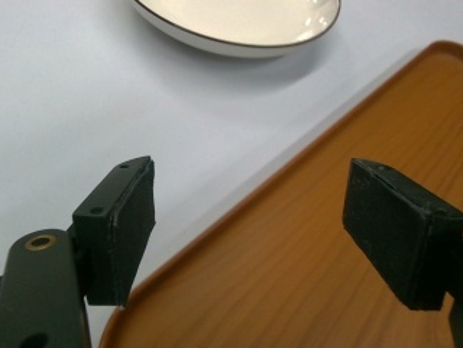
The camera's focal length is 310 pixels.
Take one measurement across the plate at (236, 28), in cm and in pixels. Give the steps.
True size: about 12.2 cm
Edges: (161, 29), (327, 29)
Apparent size = 327 - 161 = 166 px
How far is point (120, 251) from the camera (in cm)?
7.6
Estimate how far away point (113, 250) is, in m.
0.07
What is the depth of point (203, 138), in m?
0.20
